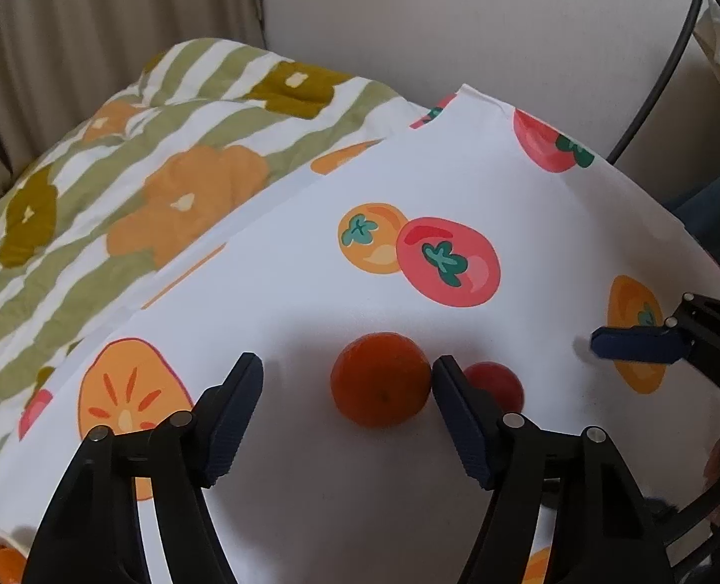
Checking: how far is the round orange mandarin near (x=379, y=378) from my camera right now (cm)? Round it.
Around 11cm
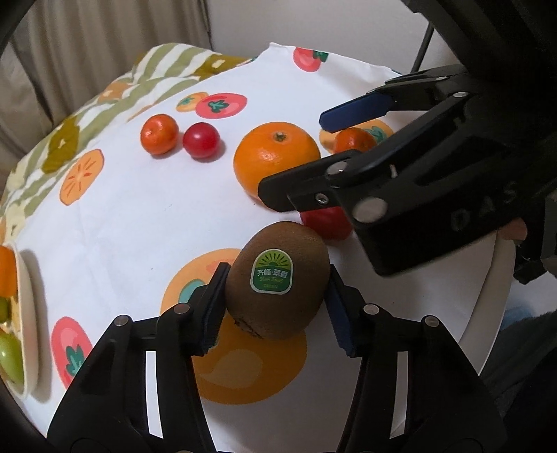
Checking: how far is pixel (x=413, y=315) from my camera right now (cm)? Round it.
Around 11cm
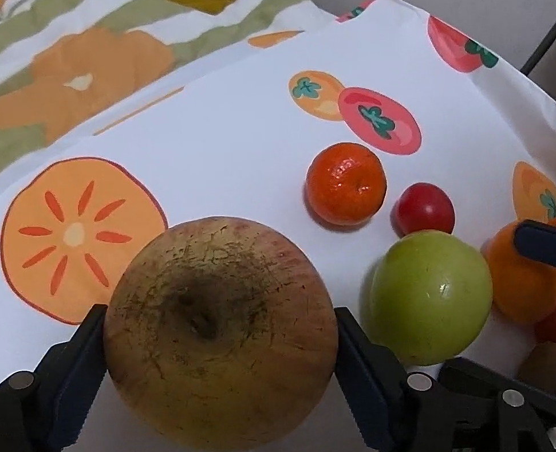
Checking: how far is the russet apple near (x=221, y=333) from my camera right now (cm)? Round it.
Around 8cm
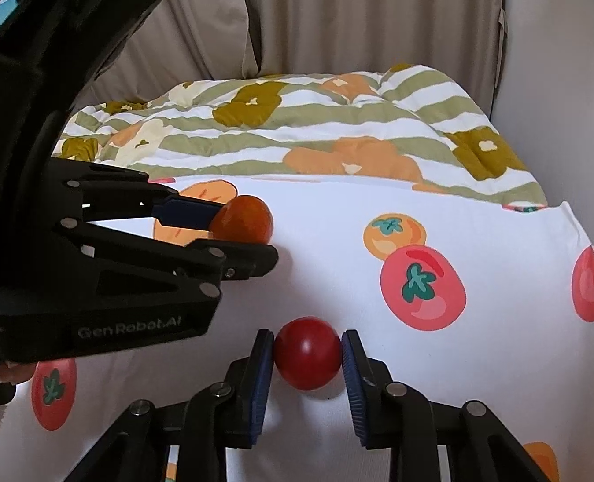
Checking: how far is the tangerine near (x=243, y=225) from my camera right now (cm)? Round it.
Around 14cm
